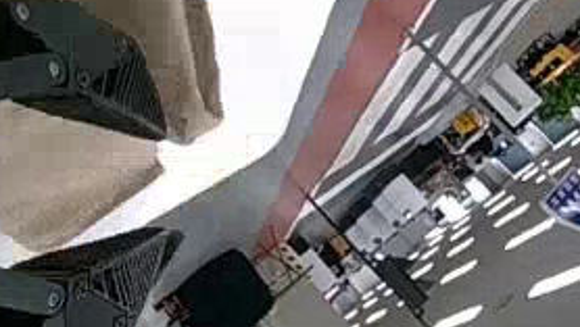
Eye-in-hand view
what's the real distance the spot at (439, 165) to the spot at (428, 34)
Report lengths in meters. ~5.82 m
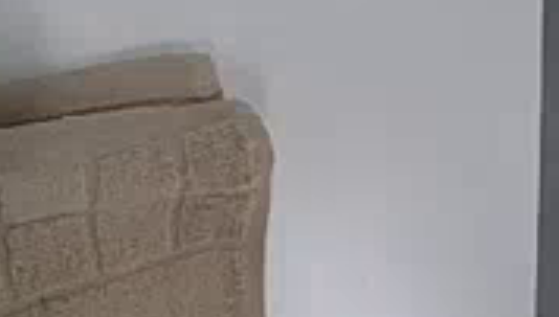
what's the real distance the spot at (58, 255) to the spot at (108, 14)
Report lengths in meters. ~0.08 m
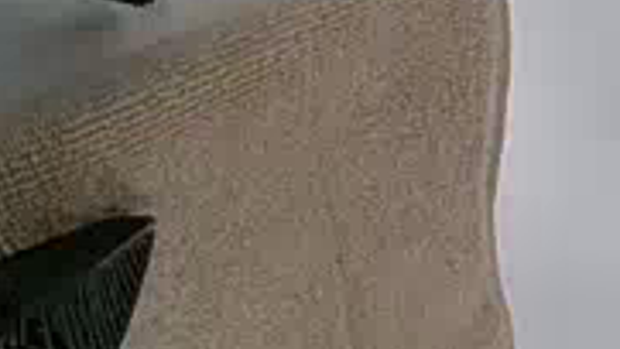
what's the real distance the spot at (539, 285) to the spot at (590, 114)
Report lengths in meters. ~0.09 m
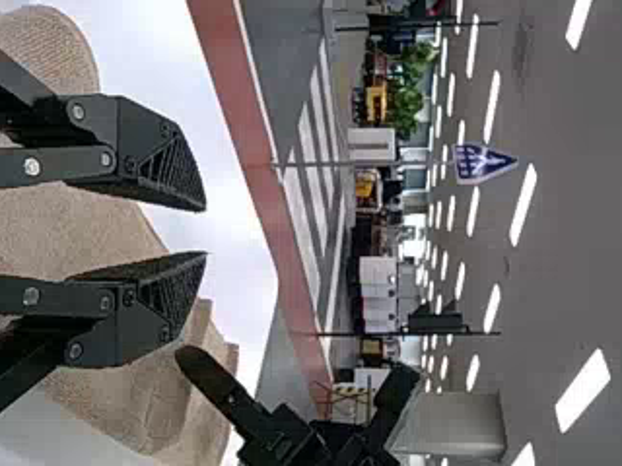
what's the real distance the spot at (424, 208) to the spot at (428, 420)
Report lengths in meters. ~5.25 m
